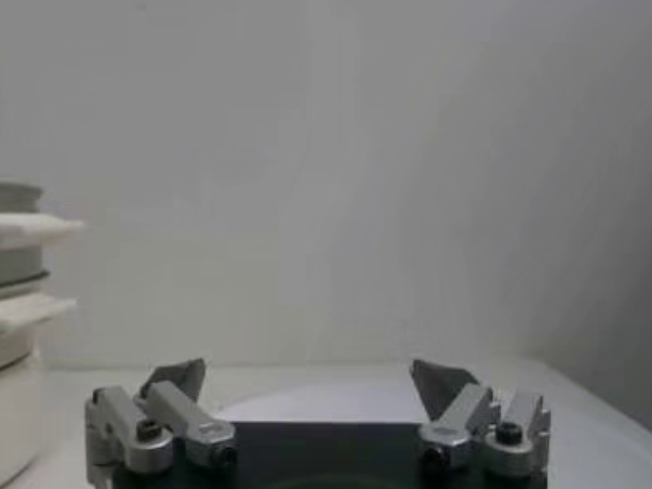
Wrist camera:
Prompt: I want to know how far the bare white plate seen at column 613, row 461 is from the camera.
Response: 360 mm

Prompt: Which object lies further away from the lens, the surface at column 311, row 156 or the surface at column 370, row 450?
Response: The surface at column 311, row 156

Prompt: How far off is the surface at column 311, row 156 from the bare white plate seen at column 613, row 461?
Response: 456 mm

